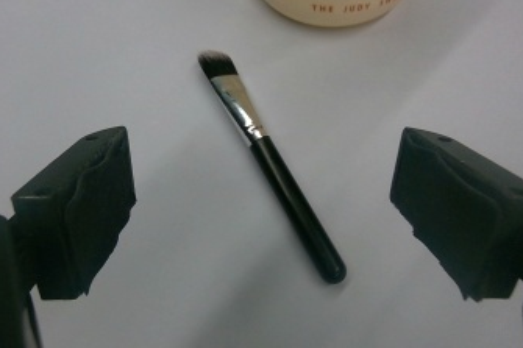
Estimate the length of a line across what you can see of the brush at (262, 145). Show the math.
Real size ≈ 14.4 cm
Endpoints: (208, 50), (341, 282)
Apparent size = sqrt((341 - 208)^2 + (282 - 50)^2) = 267 px
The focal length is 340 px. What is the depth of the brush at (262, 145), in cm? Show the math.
Distance from the camera = focal length * real size / apparent size = 340 * 14.4 / 267 = 18.3 cm
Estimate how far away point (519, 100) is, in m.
0.180
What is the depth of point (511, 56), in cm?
19.2
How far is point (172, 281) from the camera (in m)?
0.155
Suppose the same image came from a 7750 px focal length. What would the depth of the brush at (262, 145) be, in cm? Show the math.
Distance from the camera = focal length * real size / apparent size = 7750 * 14.4 / 267 = 418.0 cm
